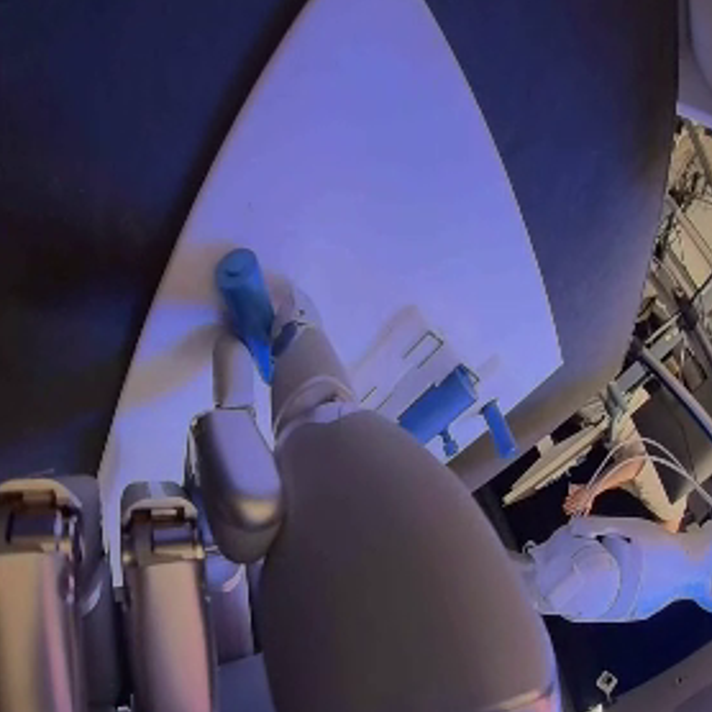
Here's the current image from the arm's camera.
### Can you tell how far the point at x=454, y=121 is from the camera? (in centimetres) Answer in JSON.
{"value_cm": 11.6}

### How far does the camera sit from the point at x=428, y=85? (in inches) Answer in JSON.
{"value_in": 4.1}

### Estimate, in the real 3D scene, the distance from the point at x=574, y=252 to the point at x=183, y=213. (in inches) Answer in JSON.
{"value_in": 9.5}

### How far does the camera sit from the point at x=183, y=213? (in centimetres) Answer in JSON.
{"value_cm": 9.5}

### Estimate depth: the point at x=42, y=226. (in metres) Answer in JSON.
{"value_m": 0.071}

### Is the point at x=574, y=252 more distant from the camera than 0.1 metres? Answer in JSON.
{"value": true}

